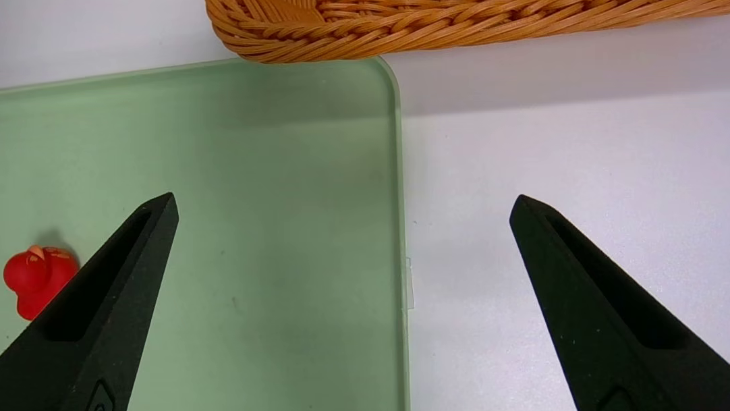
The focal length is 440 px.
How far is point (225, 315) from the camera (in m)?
0.287
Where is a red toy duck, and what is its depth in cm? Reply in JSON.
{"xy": [34, 279], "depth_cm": 28.0}
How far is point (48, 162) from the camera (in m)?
0.324
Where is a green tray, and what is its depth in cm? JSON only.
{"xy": [274, 186], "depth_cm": 28.6}
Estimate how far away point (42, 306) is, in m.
0.289
